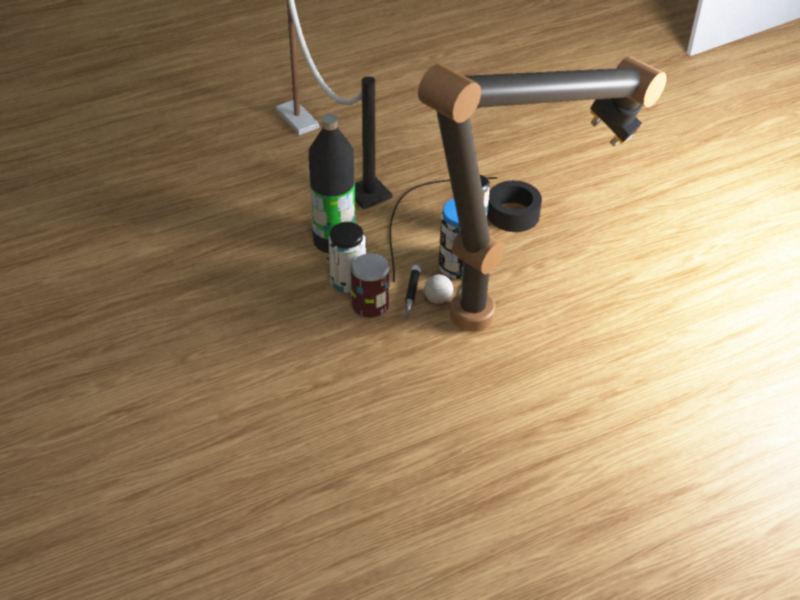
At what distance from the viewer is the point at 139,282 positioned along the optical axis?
226.9 cm

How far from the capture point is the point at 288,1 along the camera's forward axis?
241.4 cm

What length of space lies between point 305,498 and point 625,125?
908 millimetres

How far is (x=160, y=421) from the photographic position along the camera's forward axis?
2.028m

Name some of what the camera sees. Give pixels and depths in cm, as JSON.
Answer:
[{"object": "ball", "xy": [438, 289], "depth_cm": 220.1}]

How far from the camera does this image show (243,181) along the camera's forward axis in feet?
8.168

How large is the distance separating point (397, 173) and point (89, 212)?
66.9cm

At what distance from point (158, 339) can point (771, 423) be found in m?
1.146

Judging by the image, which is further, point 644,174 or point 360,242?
point 644,174

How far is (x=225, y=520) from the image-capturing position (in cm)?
188.7

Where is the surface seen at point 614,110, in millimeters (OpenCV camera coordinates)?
(394, -348, 2083)

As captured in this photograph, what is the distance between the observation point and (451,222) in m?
2.185

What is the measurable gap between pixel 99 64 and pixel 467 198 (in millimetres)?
1283

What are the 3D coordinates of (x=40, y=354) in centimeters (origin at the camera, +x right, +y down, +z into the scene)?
(-67.6, 10.2, 213.4)

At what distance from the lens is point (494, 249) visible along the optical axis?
2057 millimetres

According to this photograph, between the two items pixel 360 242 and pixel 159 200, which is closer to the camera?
pixel 360 242

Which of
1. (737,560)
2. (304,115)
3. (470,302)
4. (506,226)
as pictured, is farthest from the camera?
(304,115)

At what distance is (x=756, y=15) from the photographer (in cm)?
287.8
